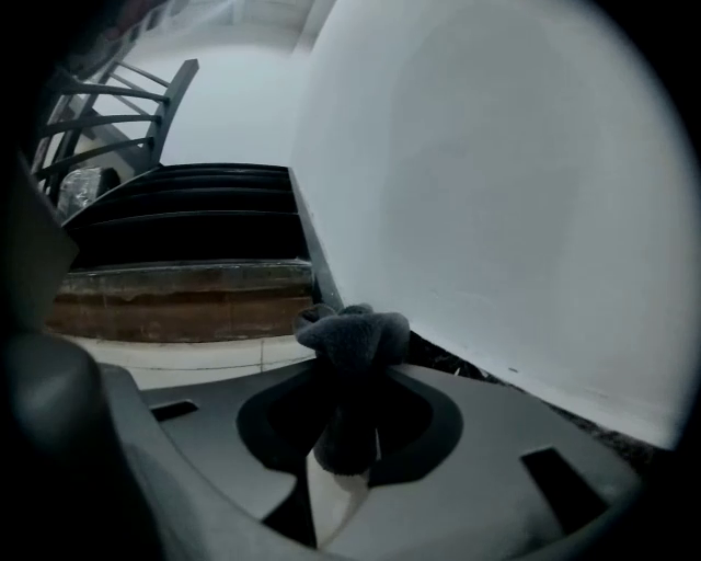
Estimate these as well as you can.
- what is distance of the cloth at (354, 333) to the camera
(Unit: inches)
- 3.2 inches.
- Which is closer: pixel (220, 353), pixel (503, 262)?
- Pixel (503, 262).
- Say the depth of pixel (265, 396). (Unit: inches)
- 2.2 inches.
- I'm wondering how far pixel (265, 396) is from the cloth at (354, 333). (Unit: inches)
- 2.0 inches.
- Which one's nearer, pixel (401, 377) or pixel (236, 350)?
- Pixel (401, 377).
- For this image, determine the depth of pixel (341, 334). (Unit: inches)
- 3.3 inches.
